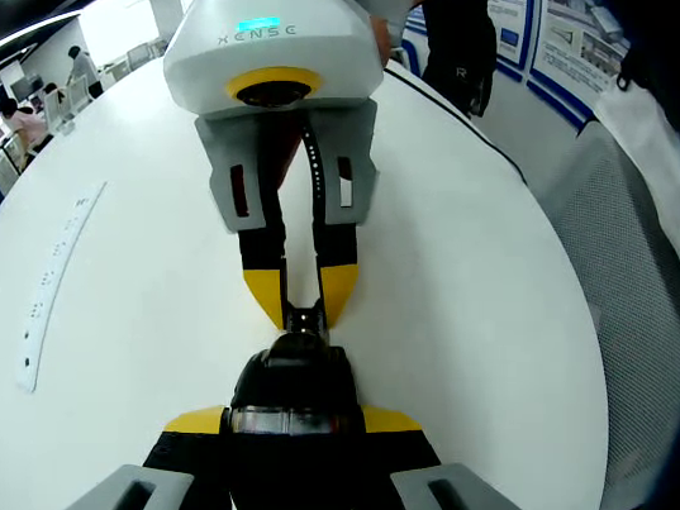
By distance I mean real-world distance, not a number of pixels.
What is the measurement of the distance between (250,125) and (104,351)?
0.197 metres

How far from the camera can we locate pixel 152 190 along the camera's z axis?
245 millimetres

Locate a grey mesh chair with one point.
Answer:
(637, 273)

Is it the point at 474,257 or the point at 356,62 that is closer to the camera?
the point at 356,62

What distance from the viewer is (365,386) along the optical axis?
0.490 feet

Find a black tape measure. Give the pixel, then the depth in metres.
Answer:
(293, 449), 0.061 metres

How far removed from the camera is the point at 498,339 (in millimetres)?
171

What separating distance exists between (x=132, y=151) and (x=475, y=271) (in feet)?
1.561

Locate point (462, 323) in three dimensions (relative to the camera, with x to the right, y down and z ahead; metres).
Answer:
(0.091, 0.047, 0.178)

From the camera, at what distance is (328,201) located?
132mm

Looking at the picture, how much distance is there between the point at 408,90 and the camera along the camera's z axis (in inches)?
17.62

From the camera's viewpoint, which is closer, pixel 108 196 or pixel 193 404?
pixel 193 404

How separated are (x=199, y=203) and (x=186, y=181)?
47mm

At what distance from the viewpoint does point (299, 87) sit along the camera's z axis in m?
0.068

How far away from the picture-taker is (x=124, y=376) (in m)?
0.132

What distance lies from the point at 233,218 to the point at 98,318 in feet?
0.544

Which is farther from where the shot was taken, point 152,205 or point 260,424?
point 152,205

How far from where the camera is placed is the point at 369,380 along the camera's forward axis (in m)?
0.152

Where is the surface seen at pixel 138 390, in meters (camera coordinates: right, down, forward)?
(-0.136, 0.092, 0.129)
